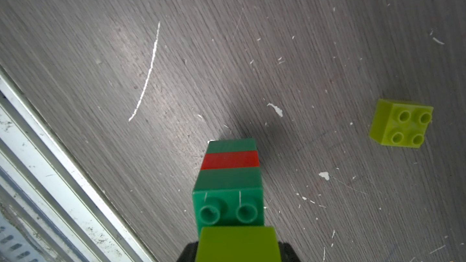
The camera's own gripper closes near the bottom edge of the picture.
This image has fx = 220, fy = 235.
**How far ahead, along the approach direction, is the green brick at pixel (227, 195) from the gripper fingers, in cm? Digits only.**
1.1

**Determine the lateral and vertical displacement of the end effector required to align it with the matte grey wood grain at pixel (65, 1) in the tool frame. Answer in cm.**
left 13.0, then up 9.5

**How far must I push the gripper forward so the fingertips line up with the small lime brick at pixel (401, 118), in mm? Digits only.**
87

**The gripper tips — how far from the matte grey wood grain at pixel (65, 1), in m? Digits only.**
0.198

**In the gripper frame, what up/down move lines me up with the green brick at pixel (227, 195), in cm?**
up 2.1

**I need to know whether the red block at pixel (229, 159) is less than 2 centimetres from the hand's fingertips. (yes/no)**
no

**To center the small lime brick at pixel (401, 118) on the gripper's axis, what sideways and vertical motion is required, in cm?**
right 11.7, then up 2.2

